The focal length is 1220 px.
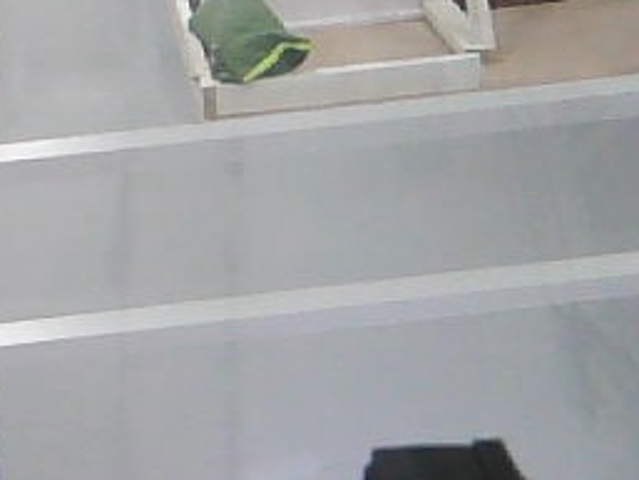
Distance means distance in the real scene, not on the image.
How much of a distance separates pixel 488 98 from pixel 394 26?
0.042m

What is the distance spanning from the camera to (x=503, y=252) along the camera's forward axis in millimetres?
414

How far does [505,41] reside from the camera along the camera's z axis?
41.5 cm

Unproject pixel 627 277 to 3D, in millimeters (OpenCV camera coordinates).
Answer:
(100, 12, 421)

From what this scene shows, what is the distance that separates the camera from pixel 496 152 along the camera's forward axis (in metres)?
0.393

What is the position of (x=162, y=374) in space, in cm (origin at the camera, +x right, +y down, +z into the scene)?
(-5.4, 4.6, 42.0)

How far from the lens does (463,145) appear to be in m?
0.390

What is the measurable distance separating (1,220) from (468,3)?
0.558 ft

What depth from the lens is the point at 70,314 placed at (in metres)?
0.410

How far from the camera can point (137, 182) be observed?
38.9cm

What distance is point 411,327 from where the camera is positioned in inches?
16.60

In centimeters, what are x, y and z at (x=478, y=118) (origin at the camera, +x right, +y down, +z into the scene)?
(4.8, -3.8, 38.8)

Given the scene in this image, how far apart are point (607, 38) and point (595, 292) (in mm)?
84

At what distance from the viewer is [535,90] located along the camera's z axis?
1.288 ft

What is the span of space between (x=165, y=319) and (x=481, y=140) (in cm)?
11.7

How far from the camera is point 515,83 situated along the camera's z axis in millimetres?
399
